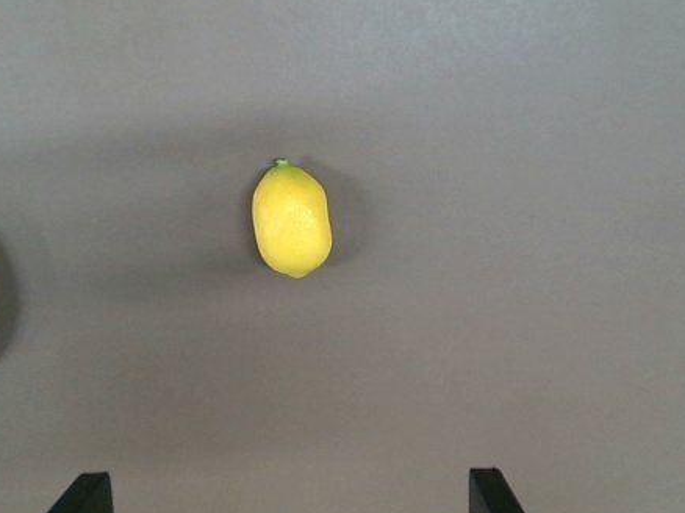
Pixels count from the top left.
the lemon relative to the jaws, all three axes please 0.017 m to the left; 0.050 m up; 0.302 m forward
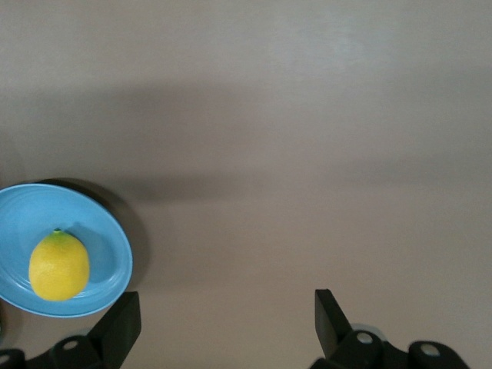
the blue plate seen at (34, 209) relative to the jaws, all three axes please 0.253 m to the left; 0.006 m up; 0.209 m forward
